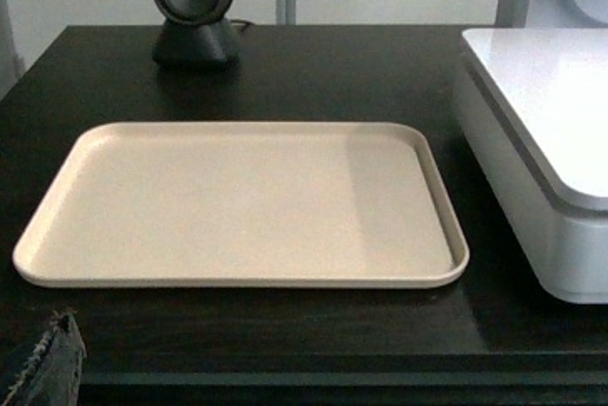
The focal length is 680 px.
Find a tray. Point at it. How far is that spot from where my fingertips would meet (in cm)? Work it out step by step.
Where the fingertips would meet: at (344, 331), depth ≈ 10.0 cm
Tray: at (289, 206), depth ≈ 50.9 cm
Forward = object depth - fingertip depth = 50.9 - 10.0 = 40.9 cm
Right of the fingertips ≈ -0.6 cm
Down from the fingertips ≈ -0.2 cm
Total distance = √(forward² + right² + down²) = √(40.9² + (-0.6)² + (-0.2)²) = 40.9 cm
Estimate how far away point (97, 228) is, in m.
0.487
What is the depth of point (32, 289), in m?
0.431
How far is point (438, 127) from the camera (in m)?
0.622
